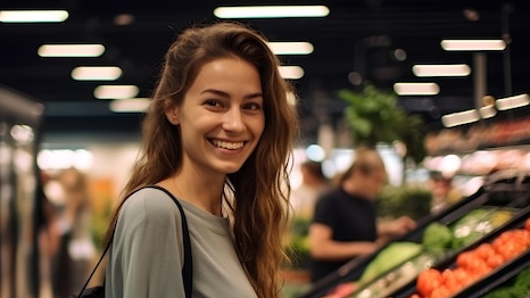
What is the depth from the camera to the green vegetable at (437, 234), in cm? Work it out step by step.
Opposite edges: (422, 236), (453, 236)
Real size parallel to the image plane: about 18.7 cm
Size in the image = 453 - 422 = 31 px
Focal length: about 980 px
Distance = focal length * real size / size in the image = 980 * 18.7 / 31 = 591.2 cm
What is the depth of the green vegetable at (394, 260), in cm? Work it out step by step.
Opposite edges: (358, 281), (422, 245)
Real size parallel to the image plane: about 44.4 cm
Size in the image = sqrt((422 - 358)^2 + (281 - 245)^2) = 73 px
Distance = focal length * real size / size in the image = 980 * 44.4 / 73 = 596.1 cm
